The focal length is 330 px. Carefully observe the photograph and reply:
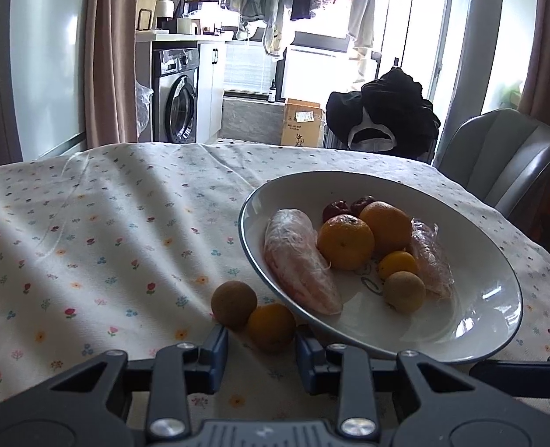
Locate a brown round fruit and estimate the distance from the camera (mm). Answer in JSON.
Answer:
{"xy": [233, 298], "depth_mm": 169}

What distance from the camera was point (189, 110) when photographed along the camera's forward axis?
1.870 m

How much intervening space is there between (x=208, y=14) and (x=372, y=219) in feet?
8.650

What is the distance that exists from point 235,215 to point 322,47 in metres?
2.550

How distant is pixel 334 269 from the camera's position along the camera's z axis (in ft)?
0.718

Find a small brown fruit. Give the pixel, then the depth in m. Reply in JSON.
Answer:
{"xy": [404, 292], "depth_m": 0.189}

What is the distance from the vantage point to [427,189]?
39.2cm

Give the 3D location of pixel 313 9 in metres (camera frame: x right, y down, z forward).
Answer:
(0.247, -1.328, 1.685)

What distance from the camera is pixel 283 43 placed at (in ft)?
6.114

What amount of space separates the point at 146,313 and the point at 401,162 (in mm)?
446

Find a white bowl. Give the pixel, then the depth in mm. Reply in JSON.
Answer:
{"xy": [481, 330], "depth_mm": 161}

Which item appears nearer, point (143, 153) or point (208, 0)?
point (143, 153)

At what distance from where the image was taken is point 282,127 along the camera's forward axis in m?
2.615

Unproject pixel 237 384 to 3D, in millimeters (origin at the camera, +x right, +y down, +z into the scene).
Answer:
(-18, 77, 142)

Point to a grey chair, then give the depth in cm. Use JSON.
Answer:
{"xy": [503, 160], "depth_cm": 82.1}

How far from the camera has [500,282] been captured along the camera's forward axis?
0.195 metres

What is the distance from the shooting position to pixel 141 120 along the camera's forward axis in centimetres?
134.4

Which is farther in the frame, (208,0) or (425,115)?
(208,0)

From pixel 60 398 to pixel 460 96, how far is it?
1397 millimetres

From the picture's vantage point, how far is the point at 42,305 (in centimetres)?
15.2

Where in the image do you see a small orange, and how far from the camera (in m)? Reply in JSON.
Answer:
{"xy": [270, 327], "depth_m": 0.158}

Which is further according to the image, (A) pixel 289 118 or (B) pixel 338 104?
(A) pixel 289 118
